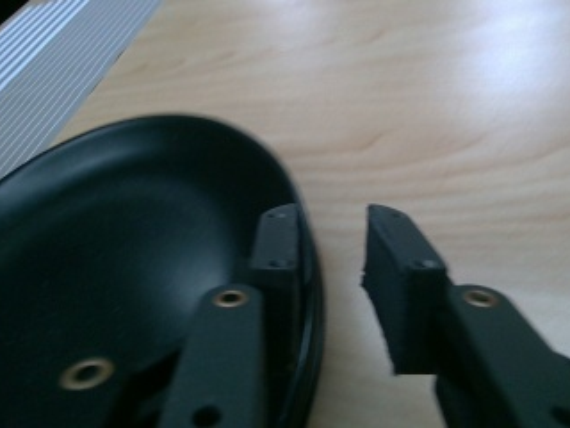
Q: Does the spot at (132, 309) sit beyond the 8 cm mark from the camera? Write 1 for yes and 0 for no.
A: 1
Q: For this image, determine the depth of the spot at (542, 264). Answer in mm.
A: Its depth is about 142 mm.
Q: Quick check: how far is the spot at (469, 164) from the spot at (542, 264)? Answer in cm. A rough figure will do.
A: 6 cm or so.
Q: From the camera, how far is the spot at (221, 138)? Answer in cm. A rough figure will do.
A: It's 19 cm away.
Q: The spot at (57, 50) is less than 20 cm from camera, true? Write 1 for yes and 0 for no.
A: 0
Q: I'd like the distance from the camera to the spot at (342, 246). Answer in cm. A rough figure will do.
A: Estimated at 18 cm.
